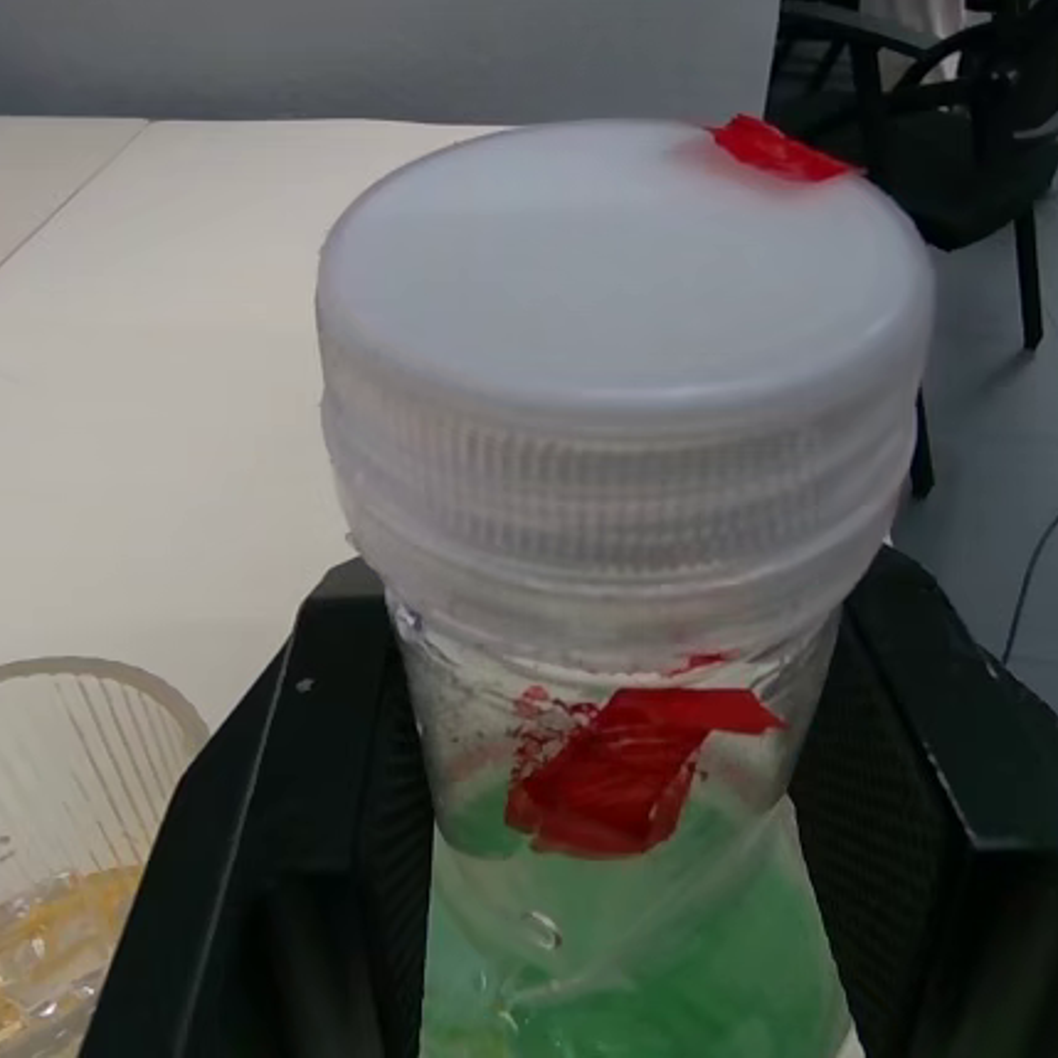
Measure the width of the white cap from the image. Measure in cm. Number only.
=> 3.4
